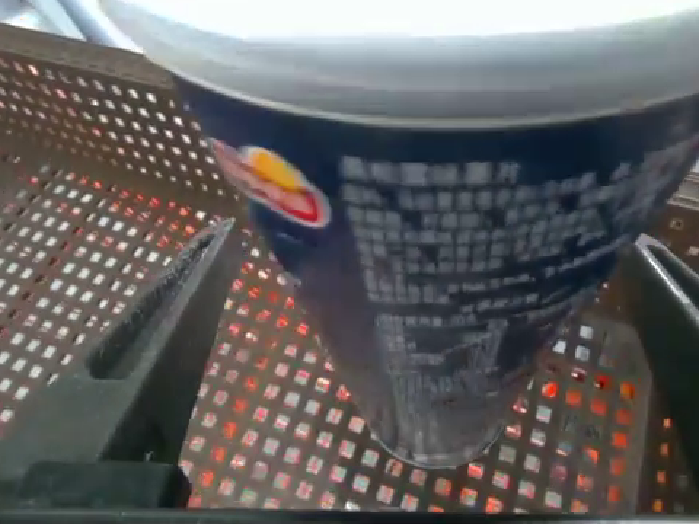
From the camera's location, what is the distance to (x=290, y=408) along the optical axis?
23.9 centimetres

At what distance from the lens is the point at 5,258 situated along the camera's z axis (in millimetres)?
305

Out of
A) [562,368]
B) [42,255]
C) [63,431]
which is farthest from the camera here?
[42,255]

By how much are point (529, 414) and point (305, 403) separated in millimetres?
109

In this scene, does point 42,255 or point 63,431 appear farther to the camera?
point 42,255

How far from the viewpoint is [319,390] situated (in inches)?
9.48

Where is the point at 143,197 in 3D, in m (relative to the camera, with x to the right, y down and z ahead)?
(-0.130, -0.041, 0.313)

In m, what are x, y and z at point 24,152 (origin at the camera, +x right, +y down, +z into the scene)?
(-0.221, -0.075, 0.340)

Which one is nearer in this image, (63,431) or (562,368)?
(63,431)

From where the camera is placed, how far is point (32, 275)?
0.974ft

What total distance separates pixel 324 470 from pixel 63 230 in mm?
220

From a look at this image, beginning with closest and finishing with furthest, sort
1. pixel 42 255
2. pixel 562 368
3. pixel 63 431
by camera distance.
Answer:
1. pixel 63 431
2. pixel 562 368
3. pixel 42 255

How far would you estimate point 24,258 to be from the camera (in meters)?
0.303

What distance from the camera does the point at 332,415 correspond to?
23.4cm

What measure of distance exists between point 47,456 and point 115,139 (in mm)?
266

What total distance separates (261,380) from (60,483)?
18.6 cm

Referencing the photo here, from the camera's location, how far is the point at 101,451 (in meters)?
0.068

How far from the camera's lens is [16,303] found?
0.949 ft

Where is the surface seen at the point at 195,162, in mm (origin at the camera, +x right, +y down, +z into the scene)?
(-87, -57, 279)

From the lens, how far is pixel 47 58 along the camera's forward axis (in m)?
0.264

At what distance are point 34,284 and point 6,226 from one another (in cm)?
5.3
